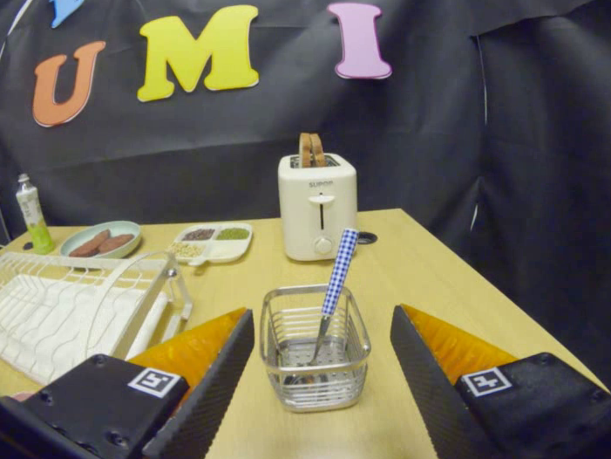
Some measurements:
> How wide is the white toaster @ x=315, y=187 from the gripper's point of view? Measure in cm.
11.9 centimeters
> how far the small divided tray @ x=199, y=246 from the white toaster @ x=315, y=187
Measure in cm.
27.2 centimeters
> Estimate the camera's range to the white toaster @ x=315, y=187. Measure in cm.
41.4 centimeters
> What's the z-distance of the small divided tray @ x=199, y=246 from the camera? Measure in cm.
49.8 centimeters
